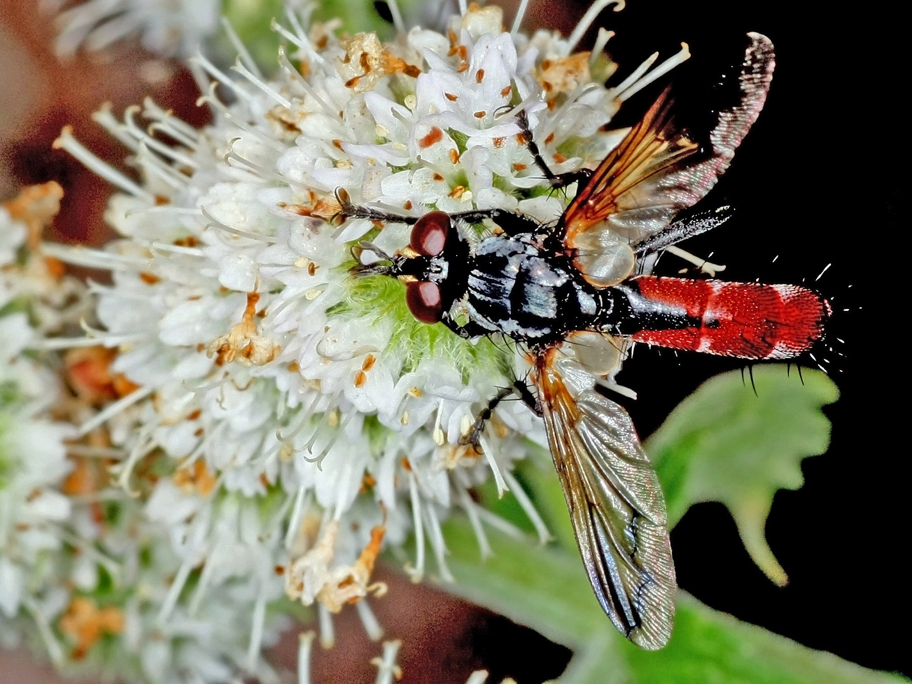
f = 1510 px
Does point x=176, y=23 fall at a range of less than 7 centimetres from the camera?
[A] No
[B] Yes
B
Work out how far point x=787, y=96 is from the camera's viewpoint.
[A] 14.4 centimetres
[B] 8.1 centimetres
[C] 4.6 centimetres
C
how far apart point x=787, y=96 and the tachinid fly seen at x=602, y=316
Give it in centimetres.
1.5 centimetres
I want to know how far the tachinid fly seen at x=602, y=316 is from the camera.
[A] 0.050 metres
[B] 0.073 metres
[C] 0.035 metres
C
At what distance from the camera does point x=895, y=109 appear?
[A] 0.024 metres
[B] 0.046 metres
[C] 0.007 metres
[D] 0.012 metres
B
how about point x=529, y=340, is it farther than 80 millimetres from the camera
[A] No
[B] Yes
A
